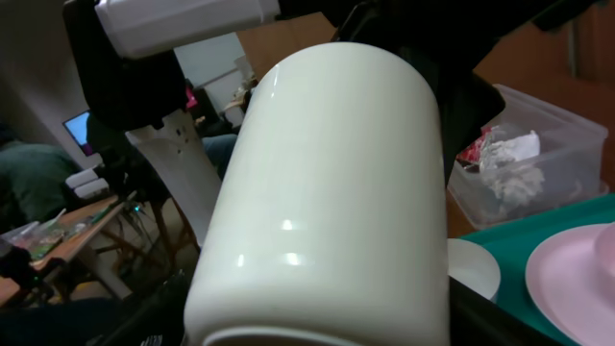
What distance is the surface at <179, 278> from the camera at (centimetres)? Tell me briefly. The surface at <179, 278> sits 8.9 centimetres from the camera.
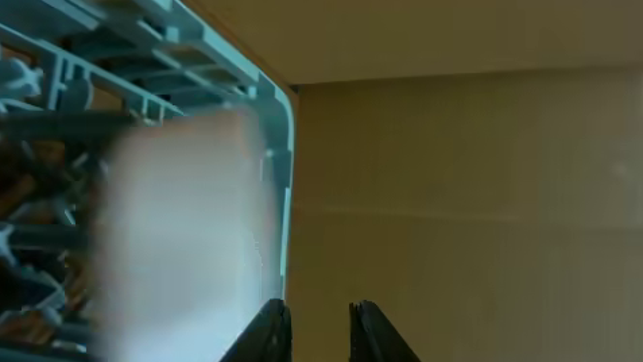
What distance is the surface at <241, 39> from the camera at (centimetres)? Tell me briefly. The surface at <241, 39> sits 46.1 centimetres from the camera.
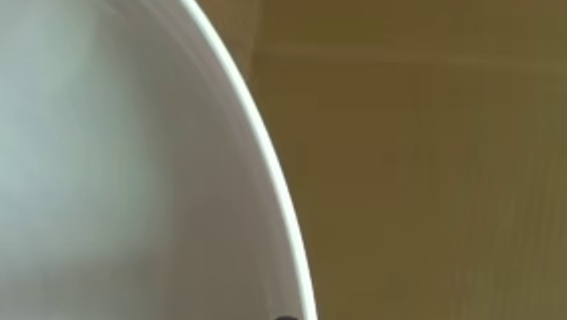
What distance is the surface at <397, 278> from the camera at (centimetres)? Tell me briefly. The surface at <397, 278> sits 49.1 centimetres from the camera.
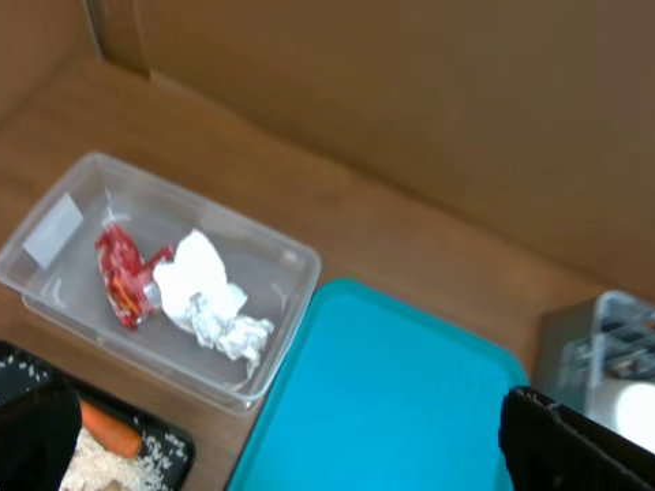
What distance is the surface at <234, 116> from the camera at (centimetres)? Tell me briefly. The surface at <234, 116> sits 71.8 centimetres from the camera.
